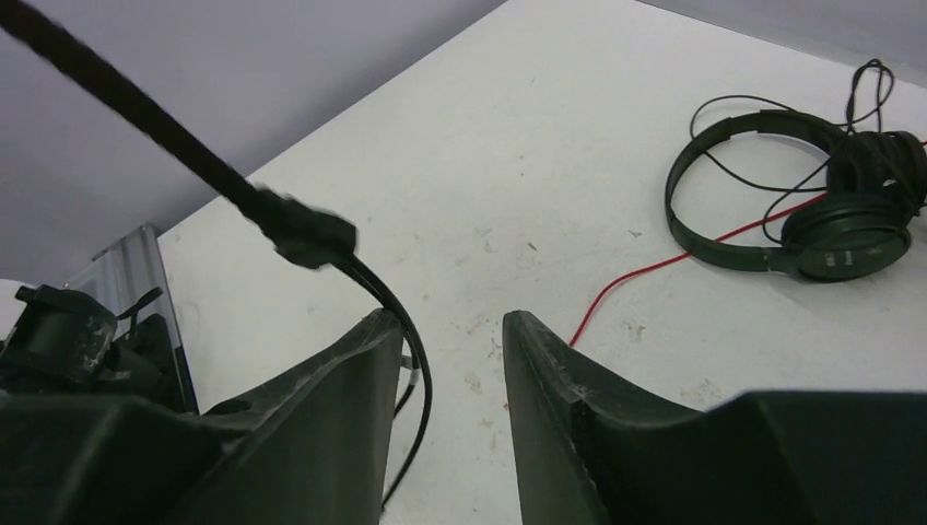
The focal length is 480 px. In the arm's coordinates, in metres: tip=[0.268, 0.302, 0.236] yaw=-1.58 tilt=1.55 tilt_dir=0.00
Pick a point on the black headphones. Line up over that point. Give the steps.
Black headphones: pixel (844, 234)
Spot straight below the gripper: (557, 489)
Gap right in the picture ≈ 0.212 m
Gap up in the picture ≈ 0.123 m
Picture right, in the arm's axes = (cos(yaw), sin(yaw)) = (cos(-1.58), sin(-1.58)) = (-0.009, -1.000)
Picture up, in the arm's axes = (-sin(yaw), cos(yaw)) = (1.000, -0.009)
Move = gap right × picture right + gap up × picture up = 0.212 × (-0.009, -1.000) + 0.123 × (1.000, -0.009) = (0.121, -0.213) m
New position = tip + move = (0.268, 0.302) + (0.121, -0.213) = (0.389, 0.089) m
Distance to move = √(0.121² + (-0.213)²) = 0.245 m
Already lined up (within 0.02 m)? 0.245 ≥ 0.02, so no
